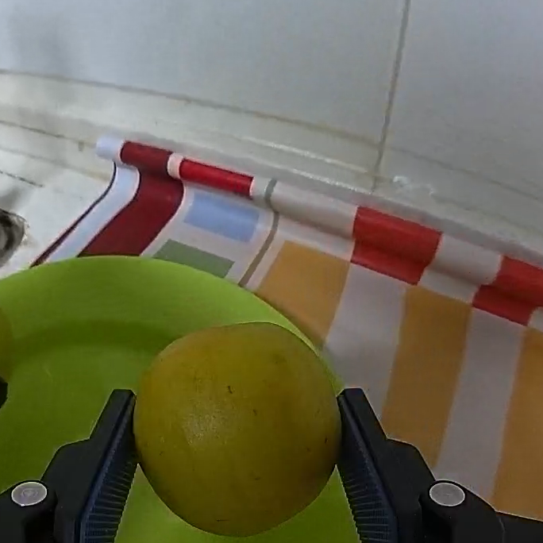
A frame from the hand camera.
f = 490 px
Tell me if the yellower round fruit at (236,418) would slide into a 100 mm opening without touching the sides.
yes
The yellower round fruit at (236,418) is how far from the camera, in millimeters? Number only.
90
